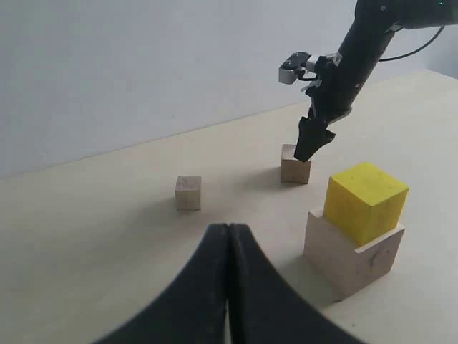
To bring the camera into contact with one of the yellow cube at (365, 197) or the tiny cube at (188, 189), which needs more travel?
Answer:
the tiny cube
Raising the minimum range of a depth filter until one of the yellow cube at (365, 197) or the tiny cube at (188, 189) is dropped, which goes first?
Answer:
the yellow cube
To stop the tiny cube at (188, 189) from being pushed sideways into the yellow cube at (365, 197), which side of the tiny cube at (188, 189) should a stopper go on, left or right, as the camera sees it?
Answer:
right
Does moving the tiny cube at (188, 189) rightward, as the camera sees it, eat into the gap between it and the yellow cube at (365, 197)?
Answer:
yes
